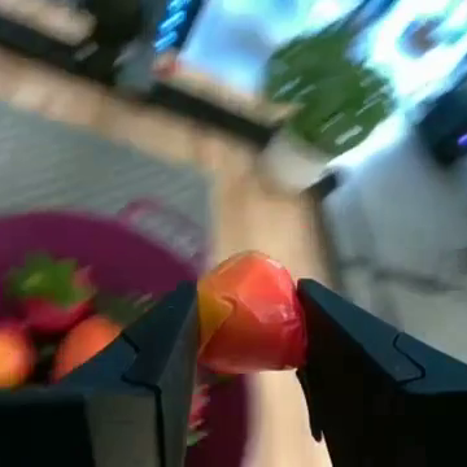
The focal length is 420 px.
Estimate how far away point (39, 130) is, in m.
0.32
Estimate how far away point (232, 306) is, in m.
0.09
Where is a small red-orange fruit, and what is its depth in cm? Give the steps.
Location: (249, 313)
Edges: (251, 252), (253, 371)
Apparent span = sqrt((253 - 251)^2 + (371 - 252)^2) = 119 px
Actual span ≈ 2.8 cm
Distance = focal length * actual span / apparent span = 420 * 2.8 / 119 = 9.9 cm
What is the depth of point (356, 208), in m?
2.56
